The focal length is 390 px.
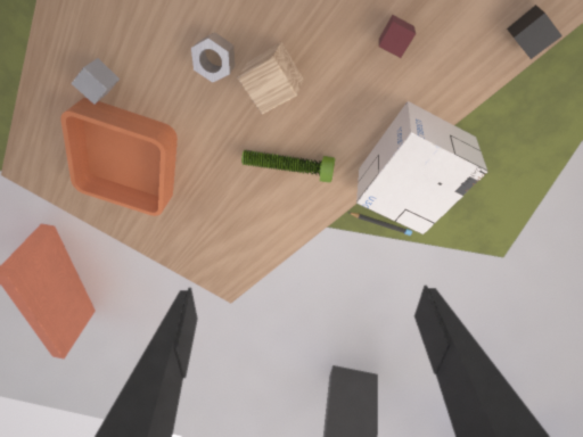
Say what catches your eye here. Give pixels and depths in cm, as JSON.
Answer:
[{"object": "bolt", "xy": [290, 164], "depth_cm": 46.0}, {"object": "nut", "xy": [205, 64], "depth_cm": 40.5}, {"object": "pencil", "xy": [382, 223], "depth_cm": 51.6}, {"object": "cube", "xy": [271, 79], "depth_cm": 37.0}, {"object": "block", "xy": [396, 36], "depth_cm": 34.5}, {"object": "box", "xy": [419, 168], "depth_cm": 38.0}]

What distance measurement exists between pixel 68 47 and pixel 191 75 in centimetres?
14.2

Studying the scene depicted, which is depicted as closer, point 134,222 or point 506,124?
point 506,124

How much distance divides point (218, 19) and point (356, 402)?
2486 mm

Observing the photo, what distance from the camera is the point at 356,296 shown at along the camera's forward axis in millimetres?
2058

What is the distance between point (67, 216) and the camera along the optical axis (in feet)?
6.669

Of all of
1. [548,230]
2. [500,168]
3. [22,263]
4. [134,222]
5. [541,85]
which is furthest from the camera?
[22,263]

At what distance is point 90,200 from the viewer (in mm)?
595

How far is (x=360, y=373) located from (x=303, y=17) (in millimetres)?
2541

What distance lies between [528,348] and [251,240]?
7.015 feet

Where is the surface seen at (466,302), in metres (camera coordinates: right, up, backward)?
(0.877, -0.420, -1.937)

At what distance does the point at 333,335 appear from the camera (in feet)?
7.699

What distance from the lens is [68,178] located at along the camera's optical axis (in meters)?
0.570

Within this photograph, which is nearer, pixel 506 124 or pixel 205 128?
pixel 506 124

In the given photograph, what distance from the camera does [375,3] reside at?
0.351 m

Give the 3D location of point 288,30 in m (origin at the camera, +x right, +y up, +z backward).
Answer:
(-0.003, 0.185, -0.379)

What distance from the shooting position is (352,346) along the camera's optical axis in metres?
2.394

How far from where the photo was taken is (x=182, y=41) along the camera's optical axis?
1.328 feet
